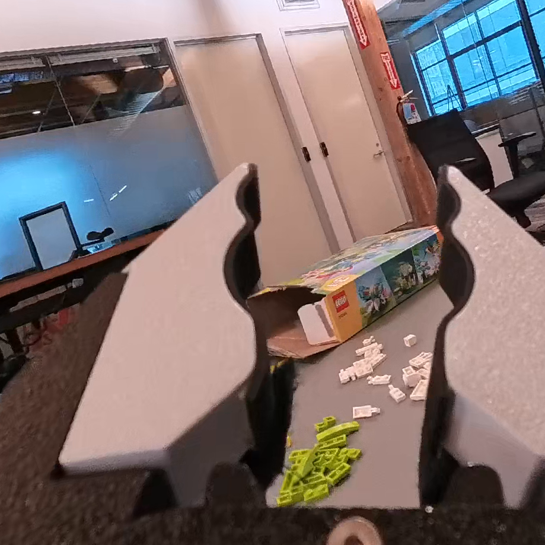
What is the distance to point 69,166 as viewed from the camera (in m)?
3.85

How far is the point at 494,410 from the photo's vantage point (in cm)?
6.6

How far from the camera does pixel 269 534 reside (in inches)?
2.17

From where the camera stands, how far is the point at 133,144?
159.68 inches

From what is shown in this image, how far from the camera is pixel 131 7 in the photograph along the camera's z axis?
13.035 feet

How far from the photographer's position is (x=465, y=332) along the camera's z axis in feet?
0.25

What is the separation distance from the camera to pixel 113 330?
87mm

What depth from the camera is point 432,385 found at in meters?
0.08
